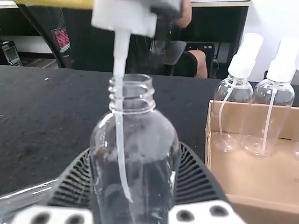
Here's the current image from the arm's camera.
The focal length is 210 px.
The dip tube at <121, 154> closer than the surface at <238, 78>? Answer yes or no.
Yes
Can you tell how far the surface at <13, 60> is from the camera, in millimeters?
Around 2034 mm
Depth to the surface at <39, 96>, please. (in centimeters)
Around 48.1 cm
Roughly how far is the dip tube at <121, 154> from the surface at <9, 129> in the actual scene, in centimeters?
Around 38.2 cm
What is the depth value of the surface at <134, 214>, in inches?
Around 4.2 in
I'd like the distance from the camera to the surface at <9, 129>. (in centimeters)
Around 39.3 cm
